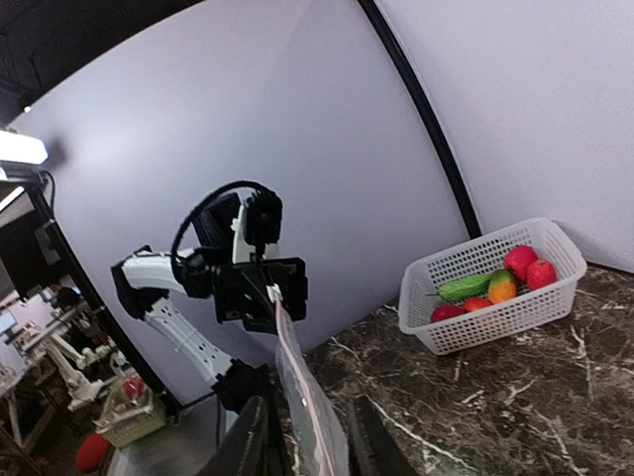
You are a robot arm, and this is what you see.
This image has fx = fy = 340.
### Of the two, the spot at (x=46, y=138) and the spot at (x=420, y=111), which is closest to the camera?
The spot at (x=46, y=138).

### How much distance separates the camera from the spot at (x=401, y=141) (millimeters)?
879 mm.

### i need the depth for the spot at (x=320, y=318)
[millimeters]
889 mm.

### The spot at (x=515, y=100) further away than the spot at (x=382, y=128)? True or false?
False.

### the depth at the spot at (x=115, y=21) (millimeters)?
2388 mm.

